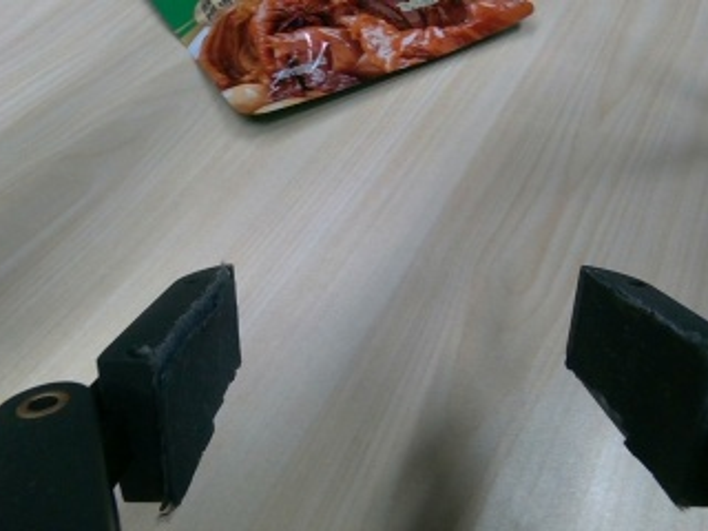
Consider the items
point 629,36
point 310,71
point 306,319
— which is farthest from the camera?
point 629,36

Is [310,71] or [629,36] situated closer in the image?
[310,71]

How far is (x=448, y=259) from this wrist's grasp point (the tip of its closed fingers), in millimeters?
57

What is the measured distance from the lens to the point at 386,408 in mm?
138

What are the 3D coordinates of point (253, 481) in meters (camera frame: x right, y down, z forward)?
(-0.027, 0.058, 0.128)

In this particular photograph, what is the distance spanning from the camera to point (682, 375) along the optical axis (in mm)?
69

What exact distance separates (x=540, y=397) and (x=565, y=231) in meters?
0.064

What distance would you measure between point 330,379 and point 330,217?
0.061 metres

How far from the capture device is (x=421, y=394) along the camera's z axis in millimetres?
140

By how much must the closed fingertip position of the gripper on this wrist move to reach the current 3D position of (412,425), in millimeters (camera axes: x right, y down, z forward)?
(5, 38, 22)

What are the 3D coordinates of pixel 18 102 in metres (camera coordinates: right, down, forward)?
(-0.151, -0.074, 0.218)

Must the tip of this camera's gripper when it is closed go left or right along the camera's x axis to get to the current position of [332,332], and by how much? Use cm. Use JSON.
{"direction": "left", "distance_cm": 1.8}

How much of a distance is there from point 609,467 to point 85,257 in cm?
17.8

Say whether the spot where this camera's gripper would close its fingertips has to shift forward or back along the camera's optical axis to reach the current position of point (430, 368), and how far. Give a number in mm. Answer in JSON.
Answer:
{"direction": "forward", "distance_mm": 31}

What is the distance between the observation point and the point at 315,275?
163mm

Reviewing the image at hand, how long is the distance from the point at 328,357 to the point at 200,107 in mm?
133

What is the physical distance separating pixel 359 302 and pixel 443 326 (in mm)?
28

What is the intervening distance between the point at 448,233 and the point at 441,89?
0.267 feet

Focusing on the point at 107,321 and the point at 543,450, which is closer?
the point at 543,450

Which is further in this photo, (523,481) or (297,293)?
(297,293)

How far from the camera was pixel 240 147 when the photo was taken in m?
0.198

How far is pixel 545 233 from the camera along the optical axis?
17.1 centimetres

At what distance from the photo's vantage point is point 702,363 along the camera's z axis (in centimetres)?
6.6

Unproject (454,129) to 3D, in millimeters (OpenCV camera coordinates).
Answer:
(43, -57, 201)

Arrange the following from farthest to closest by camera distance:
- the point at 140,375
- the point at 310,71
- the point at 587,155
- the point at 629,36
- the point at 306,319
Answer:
the point at 629,36 > the point at 310,71 > the point at 587,155 > the point at 306,319 > the point at 140,375

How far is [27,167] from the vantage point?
0.196 metres

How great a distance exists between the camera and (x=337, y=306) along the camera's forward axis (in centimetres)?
15.7
